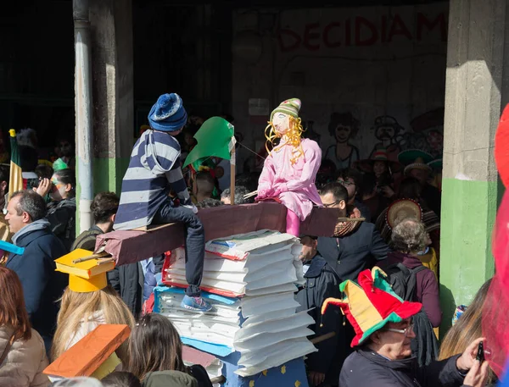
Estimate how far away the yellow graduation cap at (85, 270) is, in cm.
447.3
